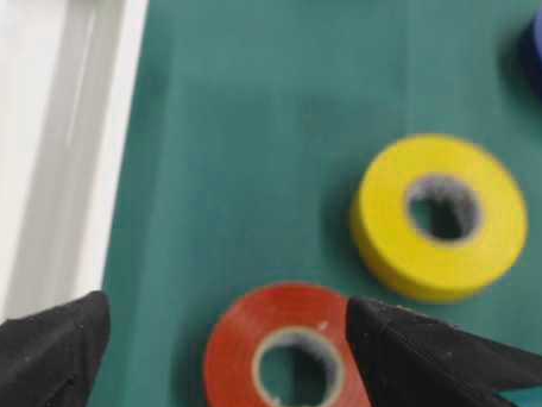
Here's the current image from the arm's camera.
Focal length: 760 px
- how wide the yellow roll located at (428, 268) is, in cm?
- Around 7.3 cm across.
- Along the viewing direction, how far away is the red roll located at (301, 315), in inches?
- That's 11.9 in.
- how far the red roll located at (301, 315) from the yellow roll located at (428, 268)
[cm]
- approx 5.9 cm
